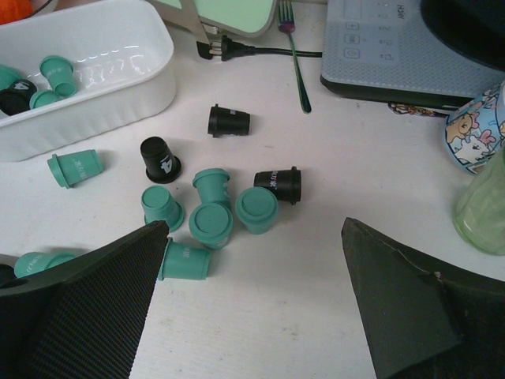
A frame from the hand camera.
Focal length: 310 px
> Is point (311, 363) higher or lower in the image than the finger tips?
Lower.
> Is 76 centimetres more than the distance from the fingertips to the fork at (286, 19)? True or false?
True.
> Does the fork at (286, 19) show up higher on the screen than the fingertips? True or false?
True.
